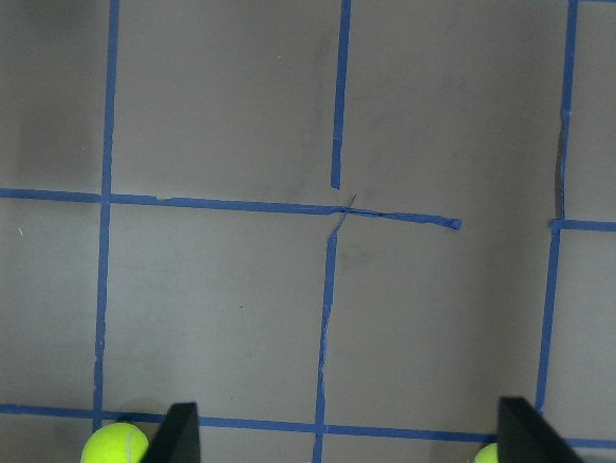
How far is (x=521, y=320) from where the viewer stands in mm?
521

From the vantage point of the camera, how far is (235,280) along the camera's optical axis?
522 mm

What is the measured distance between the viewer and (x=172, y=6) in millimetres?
513

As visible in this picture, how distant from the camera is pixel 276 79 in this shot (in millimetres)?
514

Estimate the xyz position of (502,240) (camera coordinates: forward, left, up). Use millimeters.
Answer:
(518, -205, -10)

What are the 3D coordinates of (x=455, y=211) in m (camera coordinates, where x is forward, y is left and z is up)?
(0.518, -0.156, 0.021)

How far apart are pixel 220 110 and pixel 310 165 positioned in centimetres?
11.0

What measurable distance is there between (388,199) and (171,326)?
0.27 metres

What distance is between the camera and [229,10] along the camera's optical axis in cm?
51.2

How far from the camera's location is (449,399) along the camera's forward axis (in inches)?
20.63

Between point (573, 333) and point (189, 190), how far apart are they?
1.427 feet

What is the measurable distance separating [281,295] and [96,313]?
199 mm

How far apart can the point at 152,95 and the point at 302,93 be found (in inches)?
6.21

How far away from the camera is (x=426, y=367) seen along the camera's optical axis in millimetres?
523

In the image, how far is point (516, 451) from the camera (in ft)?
0.43

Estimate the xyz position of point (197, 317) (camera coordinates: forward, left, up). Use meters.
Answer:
(0.524, 0.118, -0.092)

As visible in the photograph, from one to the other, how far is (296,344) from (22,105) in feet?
1.26

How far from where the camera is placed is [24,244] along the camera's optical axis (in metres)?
0.52
